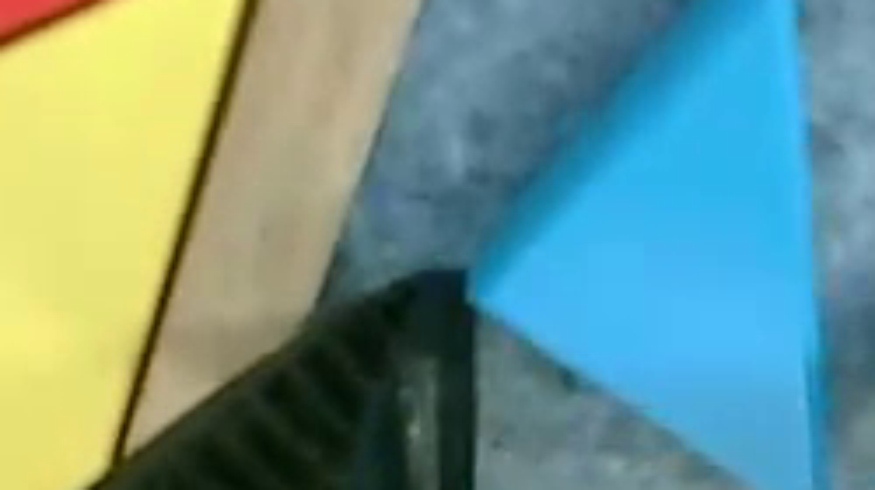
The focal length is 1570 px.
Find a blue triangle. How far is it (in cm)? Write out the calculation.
Location: (687, 225)
Edges: (485, 251), (813, 224)
Apparent span = √((813 - 485)² + (251 - 224)²) = 329 px
True span ≈ 2.3 cm
Depth = focal length × true span / apparent span = 1570 × 2.3 / 329 = 11.0 cm
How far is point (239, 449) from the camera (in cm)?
9.9
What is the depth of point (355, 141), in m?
0.106
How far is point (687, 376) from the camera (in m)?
0.111
